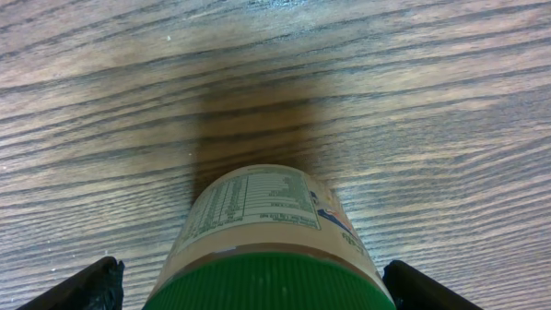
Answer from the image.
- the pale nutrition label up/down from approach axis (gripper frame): 0.03 m up
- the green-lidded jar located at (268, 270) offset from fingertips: 0.00 m to the right, 0.03 m up and 0.03 m back
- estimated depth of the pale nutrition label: 0.09 m
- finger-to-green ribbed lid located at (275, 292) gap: 0.04 m
